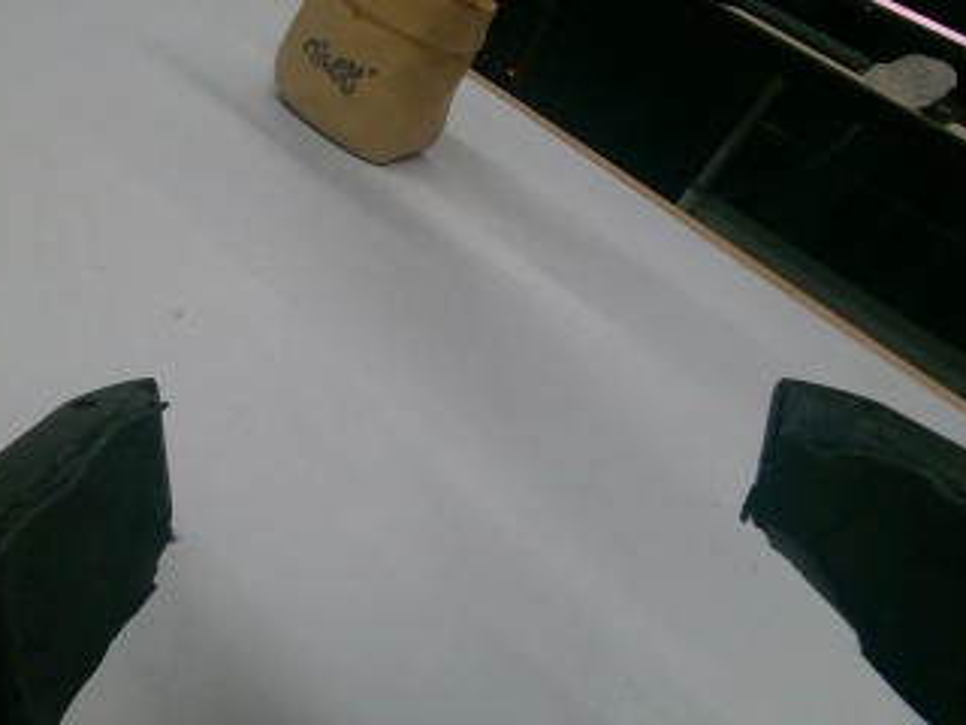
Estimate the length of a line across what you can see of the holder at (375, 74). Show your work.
True size ≈ 8.6 cm
Edge pixels: (276, 81), (460, 81)
Size in pixels = 460 - 276 = 184 px
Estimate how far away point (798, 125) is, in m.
1.485
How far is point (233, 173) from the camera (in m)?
0.253
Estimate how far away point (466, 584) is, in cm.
15.8
